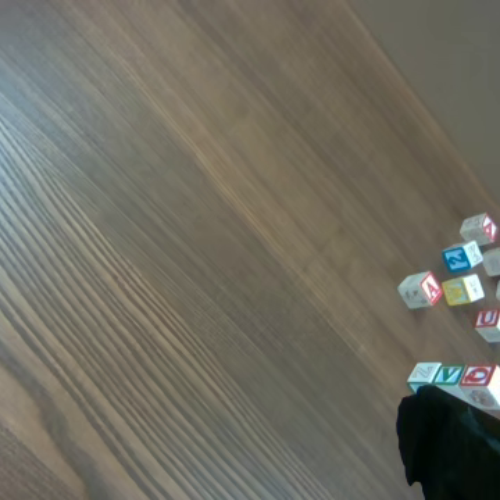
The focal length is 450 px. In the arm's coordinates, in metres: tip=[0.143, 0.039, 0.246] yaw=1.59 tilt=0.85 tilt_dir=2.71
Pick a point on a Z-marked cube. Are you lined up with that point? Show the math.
Z-marked cube: pixel (486, 386)
Where the gripper would land, going straight down: (32, 388)
Error right in the picture ~ 0.390 m
Error up in the picture ~ 0.003 m
Picture right, in the arm's axes = (cos(yaw), sin(yaw)) = (cos(1.59), sin(1.59)) = (-0.019, 1.000)
Picture up, in the arm's axes = (-sin(yaw), cos(yaw)) = (-1.000, -0.019)
Move = error right * picture right + error up * picture up = 0.390 * (-0.019, 1.000) + 0.003 * (-1.000, -0.019) = (-0.010, 0.390) m
Goal = tip + move = (0.143, 0.039) + (-0.010, 0.390) = (0.133, 0.429) m
Length of the move = sqrt((-0.010)**2 + 0.390**2) = 0.390 m
Lined up (within 0.02 m)? 0.390 >= 0.02, so no
